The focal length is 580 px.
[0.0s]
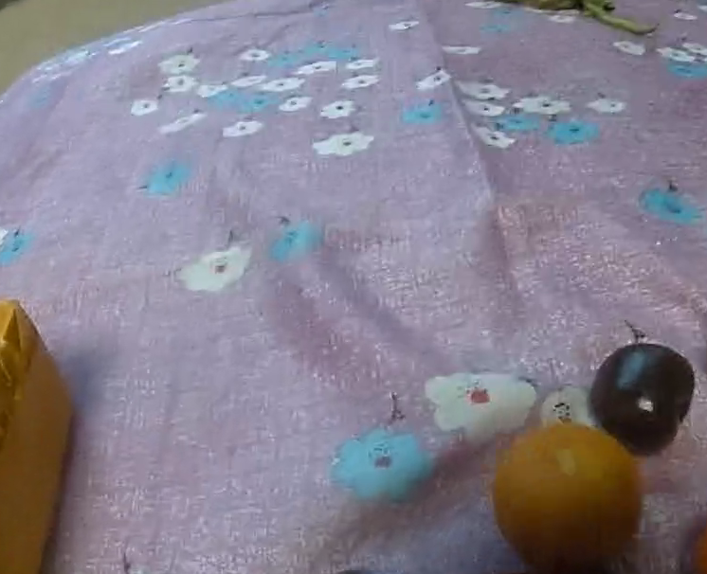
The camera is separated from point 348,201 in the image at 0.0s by 8.8 inches.
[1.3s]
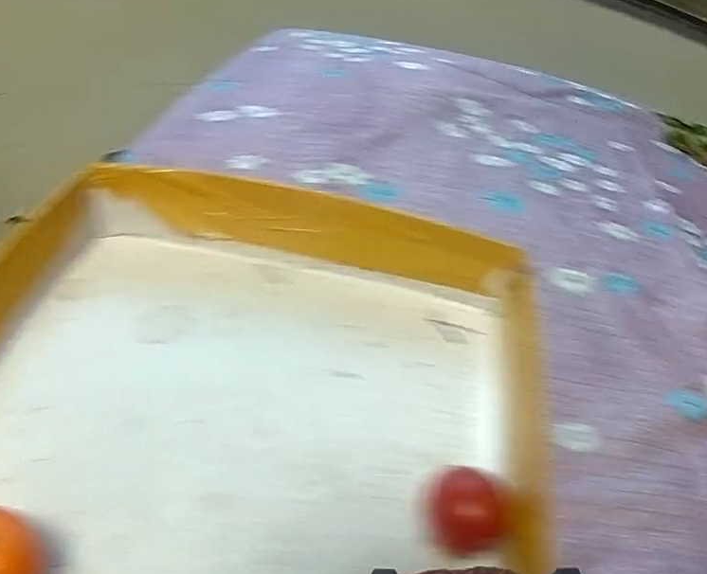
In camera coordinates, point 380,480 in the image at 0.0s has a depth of 5.3 inches.
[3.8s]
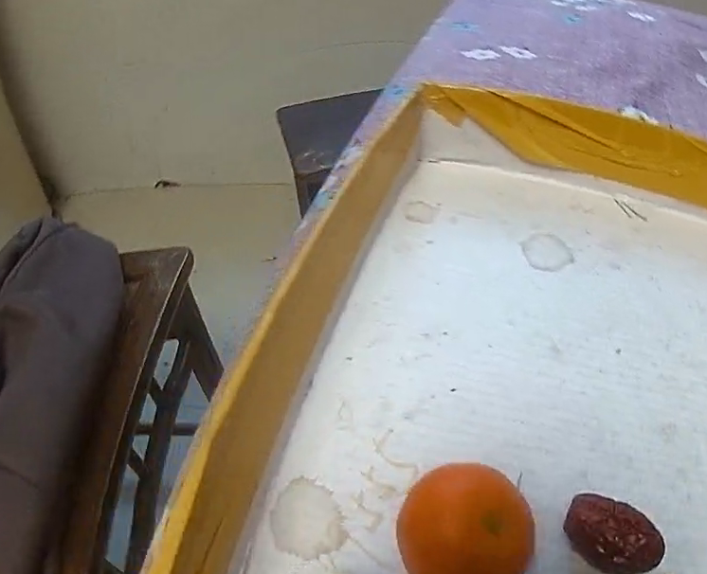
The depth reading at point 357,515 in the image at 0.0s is 5.0 inches.
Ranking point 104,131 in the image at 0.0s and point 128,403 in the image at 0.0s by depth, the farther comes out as point 104,131 in the image at 0.0s.
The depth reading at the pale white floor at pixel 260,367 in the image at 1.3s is 9.6 inches.
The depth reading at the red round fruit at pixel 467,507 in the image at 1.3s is 6.9 inches.
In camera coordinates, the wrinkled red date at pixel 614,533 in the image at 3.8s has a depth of 5.2 inches.
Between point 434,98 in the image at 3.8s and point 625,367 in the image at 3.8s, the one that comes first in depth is point 625,367 in the image at 3.8s.
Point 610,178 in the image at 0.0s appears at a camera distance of 8.6 inches.
